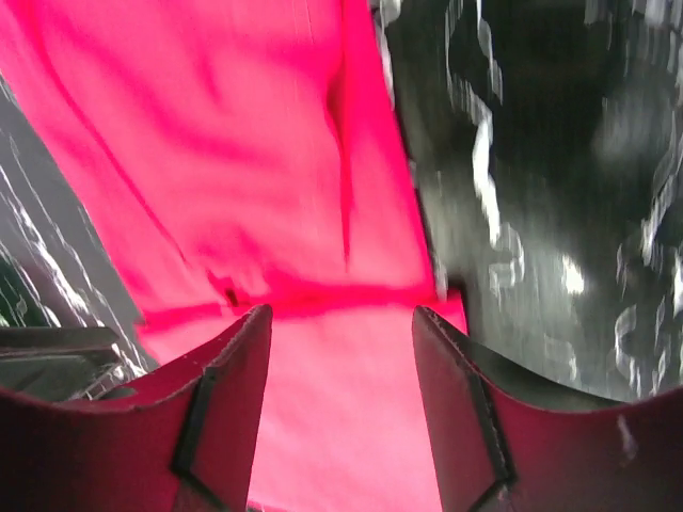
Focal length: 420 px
The red cloth at 221,133 sits 0.119 metres from the gripper's fingertips.
